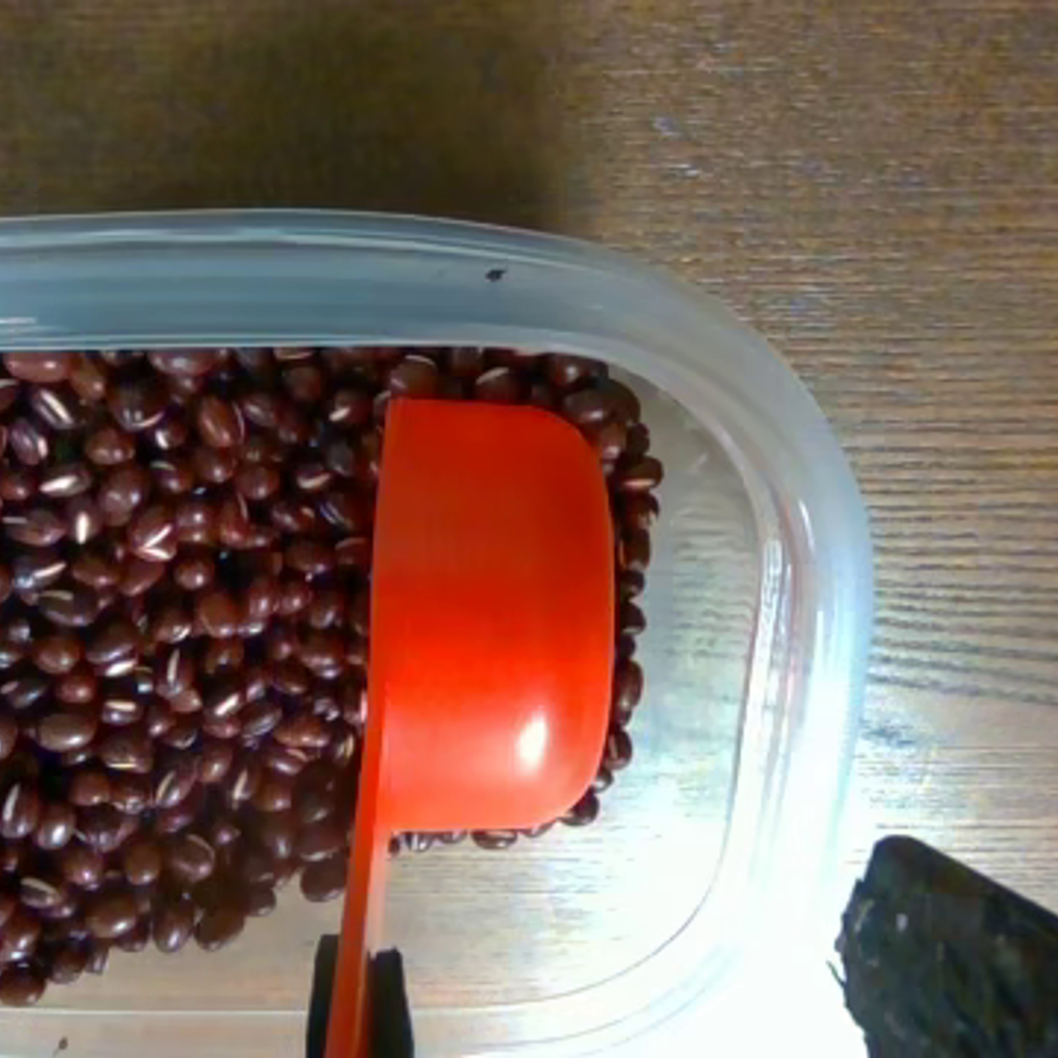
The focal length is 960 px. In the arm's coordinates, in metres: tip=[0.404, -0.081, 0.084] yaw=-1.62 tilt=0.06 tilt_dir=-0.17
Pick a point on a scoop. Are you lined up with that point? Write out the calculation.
Scoop: pixel (489, 586)
Going straight down, the gripper lands at: (404, 764)
Gap right in the image: about 0.009 m
Gap up in the image: about 0.020 m
Image right, in the arm's axes = (cos(yaw), sin(yaw)) = (cos(-1.62), sin(-1.62)) = (-0.049, -0.999)
Image up, in the arm's axes = (-sin(yaw), cos(yaw)) = (0.999, -0.049)
Move = gap right * image right + gap up * image up = 0.009 * (-0.049, -0.999) + 0.020 * (0.999, -0.049) = (0.020, -0.010) m
Target = tip + move = (0.404, -0.081) + (0.020, -0.010) = (0.424, -0.091) m
Distance to move = sqrt(0.020^2 + (-0.010)^2) = 0.022 m
Lined up (within 0.02 m)? 0.022 >= 0.02, so no
